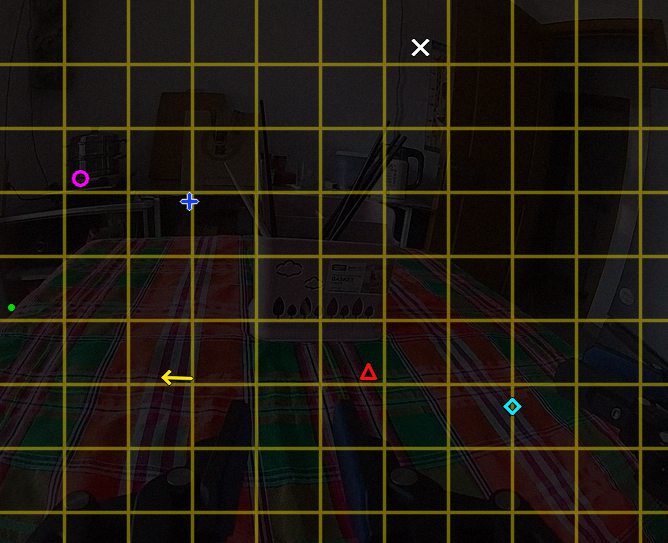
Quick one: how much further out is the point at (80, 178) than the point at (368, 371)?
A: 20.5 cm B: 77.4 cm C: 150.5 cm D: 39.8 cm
B
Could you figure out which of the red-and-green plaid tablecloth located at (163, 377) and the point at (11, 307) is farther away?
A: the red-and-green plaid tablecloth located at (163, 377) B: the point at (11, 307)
B
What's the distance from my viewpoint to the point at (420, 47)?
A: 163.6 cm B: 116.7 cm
A
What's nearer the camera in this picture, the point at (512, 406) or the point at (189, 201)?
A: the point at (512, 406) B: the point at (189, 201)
A
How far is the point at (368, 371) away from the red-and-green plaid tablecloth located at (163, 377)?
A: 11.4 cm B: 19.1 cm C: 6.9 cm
B
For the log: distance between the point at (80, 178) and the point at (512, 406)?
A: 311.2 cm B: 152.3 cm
B
